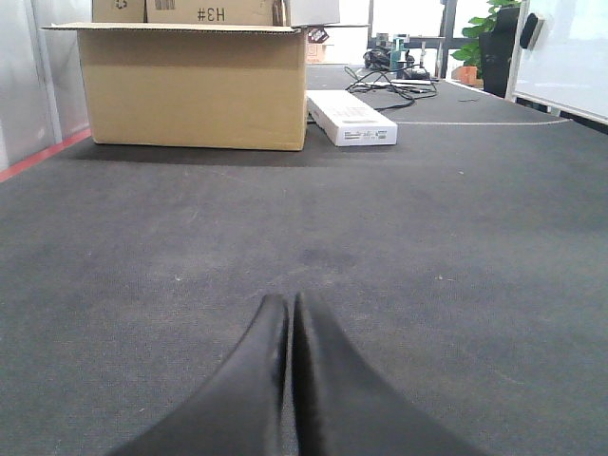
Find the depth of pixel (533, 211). Pixel (533, 211) sits about 692 mm away.
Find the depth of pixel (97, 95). Pixel (97, 95) sits about 979 mm away.
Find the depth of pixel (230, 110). Pixel (230, 110) sits about 975 mm away.
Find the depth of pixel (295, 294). Pixel (295, 294) sits about 473 mm away.
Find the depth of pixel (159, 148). Pixel (159, 148) sits about 1006 mm away.
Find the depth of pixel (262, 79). Pixel (262, 79) sits about 947 mm away.
